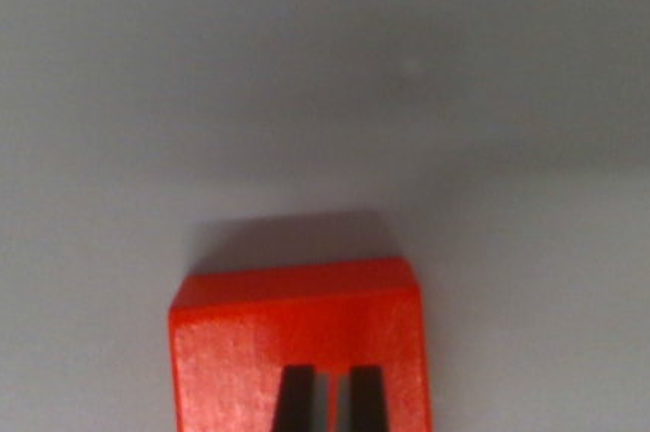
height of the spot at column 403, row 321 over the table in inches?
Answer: 0.8 in
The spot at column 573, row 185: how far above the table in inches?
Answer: 0.0 in
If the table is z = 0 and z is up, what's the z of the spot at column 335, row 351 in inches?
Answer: 0.8 in
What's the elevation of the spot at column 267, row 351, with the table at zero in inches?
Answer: 0.8 in
